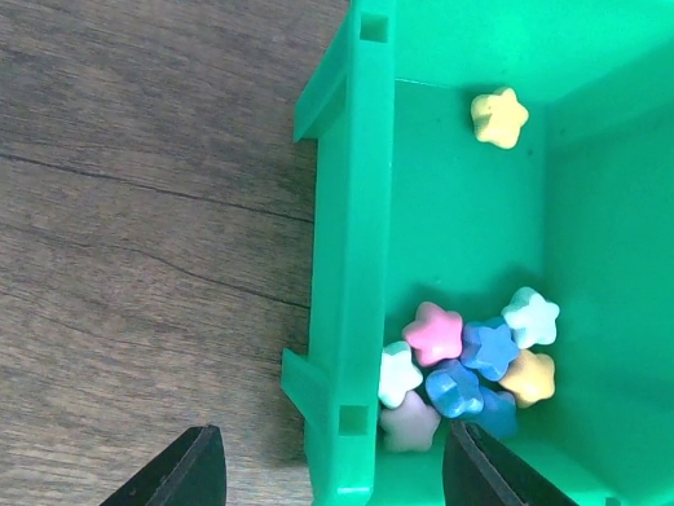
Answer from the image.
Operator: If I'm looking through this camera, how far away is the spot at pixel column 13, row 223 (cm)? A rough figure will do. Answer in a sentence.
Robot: Measured from the camera, the spot at pixel column 13, row 223 is 16 cm away.
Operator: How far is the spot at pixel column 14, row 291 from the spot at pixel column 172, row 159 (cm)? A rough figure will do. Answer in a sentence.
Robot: A straight line from the spot at pixel column 14, row 291 to the spot at pixel column 172, row 159 would be 7 cm long.
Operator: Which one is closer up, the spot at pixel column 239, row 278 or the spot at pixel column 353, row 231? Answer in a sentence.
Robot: Depth-wise, of the spot at pixel column 239, row 278 and the spot at pixel column 353, row 231, the nearer is the spot at pixel column 353, row 231.
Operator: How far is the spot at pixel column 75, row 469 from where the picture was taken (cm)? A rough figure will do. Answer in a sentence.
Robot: The distance from the camera to the spot at pixel column 75, row 469 comes out to 16 cm.
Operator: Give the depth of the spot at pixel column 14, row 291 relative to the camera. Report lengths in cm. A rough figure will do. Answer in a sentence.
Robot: The z-distance from the camera to the spot at pixel column 14, row 291 is 16 cm.
